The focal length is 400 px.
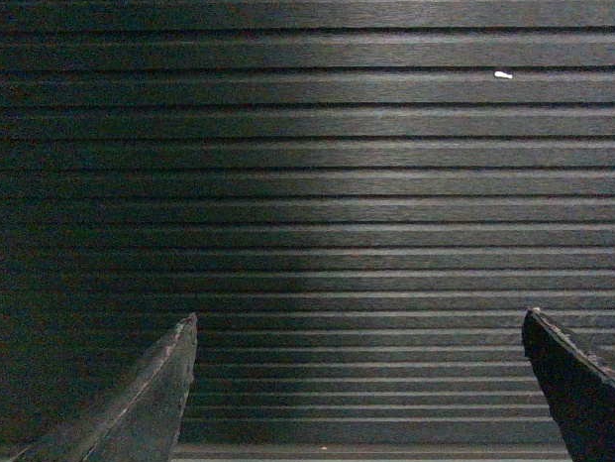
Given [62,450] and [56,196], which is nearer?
[62,450]

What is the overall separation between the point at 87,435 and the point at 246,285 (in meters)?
0.272

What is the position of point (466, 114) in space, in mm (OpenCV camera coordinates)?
(107, -79, 265)

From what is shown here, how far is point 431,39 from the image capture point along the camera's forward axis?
24.5 centimetres

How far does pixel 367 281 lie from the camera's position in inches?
13.06

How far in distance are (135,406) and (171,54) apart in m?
0.235

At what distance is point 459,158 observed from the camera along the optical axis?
0.912ft

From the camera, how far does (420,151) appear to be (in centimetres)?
27.6

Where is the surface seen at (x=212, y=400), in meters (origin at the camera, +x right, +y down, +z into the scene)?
(-0.098, 0.175, 0.408)

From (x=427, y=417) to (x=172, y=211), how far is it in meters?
0.337

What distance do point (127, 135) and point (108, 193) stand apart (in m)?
0.050

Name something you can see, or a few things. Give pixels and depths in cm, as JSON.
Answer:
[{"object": "tiny white fleck", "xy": [504, 75], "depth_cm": 25.3}]

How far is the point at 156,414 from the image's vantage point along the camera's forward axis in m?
0.080

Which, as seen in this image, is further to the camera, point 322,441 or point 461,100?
point 322,441

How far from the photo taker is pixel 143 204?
30.1 cm

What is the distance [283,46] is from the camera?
24.7 cm

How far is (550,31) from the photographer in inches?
9.51

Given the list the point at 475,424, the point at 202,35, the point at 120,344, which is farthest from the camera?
the point at 475,424
